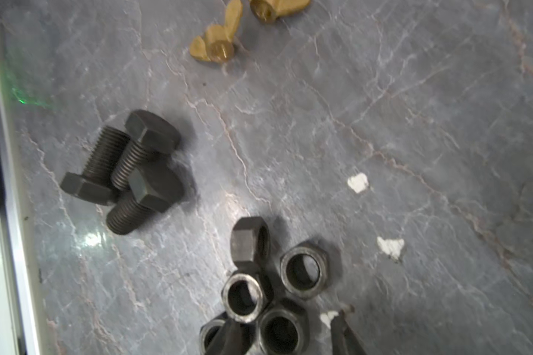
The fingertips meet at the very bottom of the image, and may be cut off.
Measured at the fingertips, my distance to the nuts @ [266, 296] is 0.020 m.
